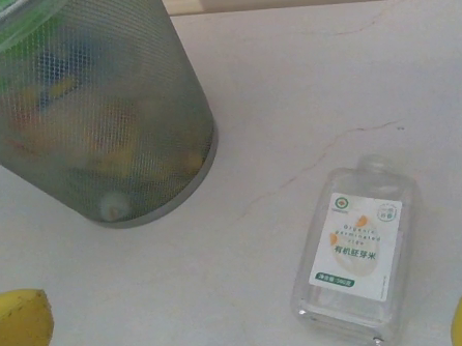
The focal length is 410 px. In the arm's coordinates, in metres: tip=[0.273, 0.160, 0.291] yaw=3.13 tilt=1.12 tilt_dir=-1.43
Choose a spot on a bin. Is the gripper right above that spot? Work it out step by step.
Bin: pixel (71, 114)
Spot straight below the gripper: below the picture
Gap right in the picture ≈ -0.178 m
Gap up in the picture ≈ 0.194 m
Picture right, in the arm's axes = (cos(yaw), sin(yaw)) = (cos(3.13), sin(3.13)) = (-1.000, 0.012)
Picture up, in the arm's axes = (-sin(yaw), cos(yaw)) = (-0.012, -1.000)
Move = gap right × picture right + gap up × picture up = -0.178 × (-1.000, 0.012) + 0.194 × (-0.012, -1.000) = (0.176, -0.196) m
New position = tip + move = (0.273, 0.160) + (0.176, -0.196) = (0.449, -0.036) m
Distance to move = √(0.176² + (-0.196)²) = 0.263 m
Lined up (within 0.02 m)? 0.263 ≥ 0.02, so no
